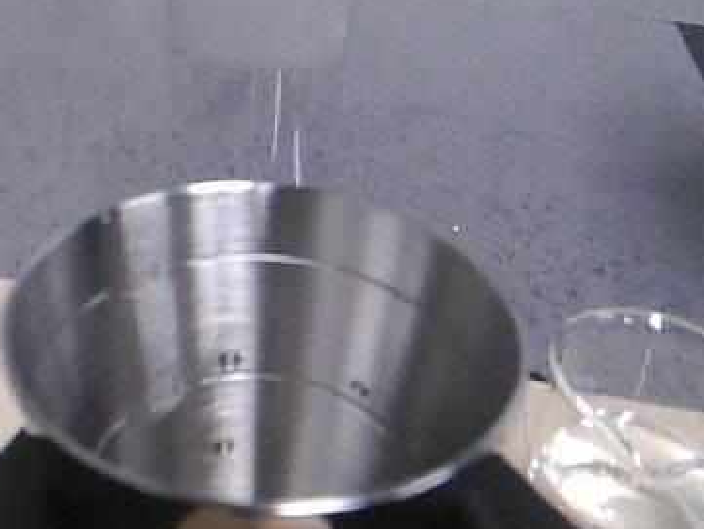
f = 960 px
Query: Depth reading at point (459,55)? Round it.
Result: 24 inches
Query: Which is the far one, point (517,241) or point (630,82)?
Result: point (630,82)
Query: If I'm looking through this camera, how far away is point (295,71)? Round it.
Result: 22 inches
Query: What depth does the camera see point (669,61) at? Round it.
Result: 26 inches
